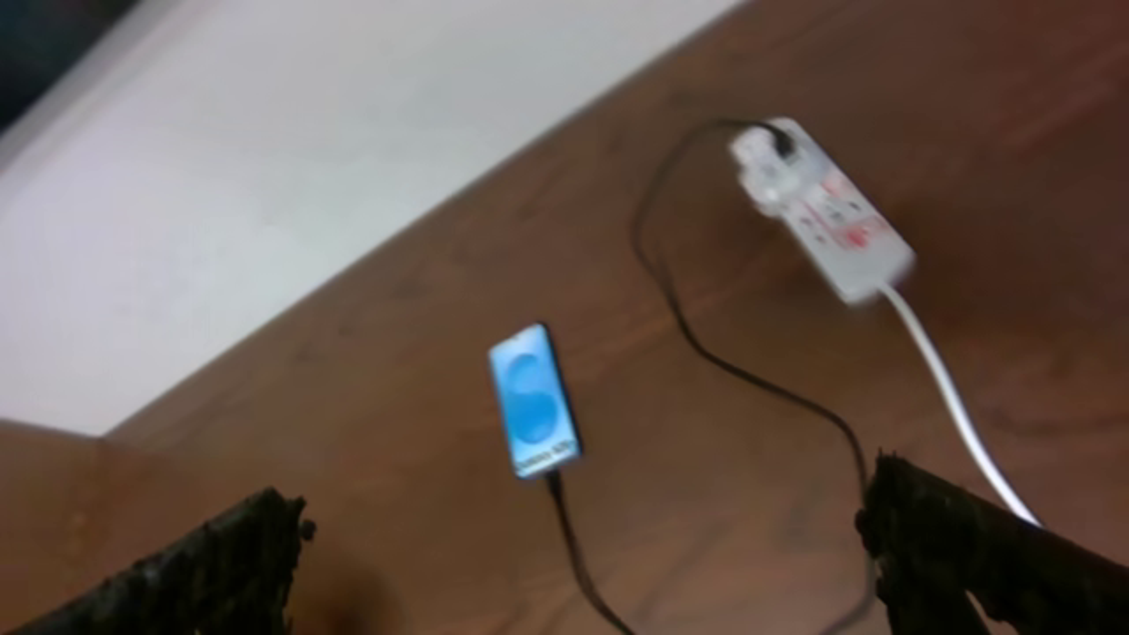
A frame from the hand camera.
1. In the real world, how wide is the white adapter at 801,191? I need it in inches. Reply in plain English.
The white adapter at 801,191 is approximately 2.7 inches in width.
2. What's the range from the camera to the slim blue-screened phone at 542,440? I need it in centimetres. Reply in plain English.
The depth of the slim blue-screened phone at 542,440 is 57.2 centimetres.
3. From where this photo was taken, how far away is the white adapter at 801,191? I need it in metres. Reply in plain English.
The z-distance from the camera to the white adapter at 801,191 is 0.507 metres.
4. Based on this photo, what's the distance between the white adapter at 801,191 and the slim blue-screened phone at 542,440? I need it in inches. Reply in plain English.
The real-world distance between the white adapter at 801,191 and the slim blue-screened phone at 542,440 is approximately 13.2 inches.
